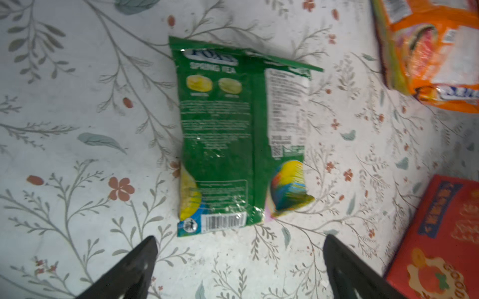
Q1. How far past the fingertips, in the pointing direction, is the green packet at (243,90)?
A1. 3.1 inches

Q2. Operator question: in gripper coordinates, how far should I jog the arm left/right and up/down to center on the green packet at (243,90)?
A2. 0.2 inches right; 2.6 inches up

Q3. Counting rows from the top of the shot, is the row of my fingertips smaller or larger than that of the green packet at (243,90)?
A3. larger

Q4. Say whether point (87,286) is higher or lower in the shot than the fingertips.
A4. lower

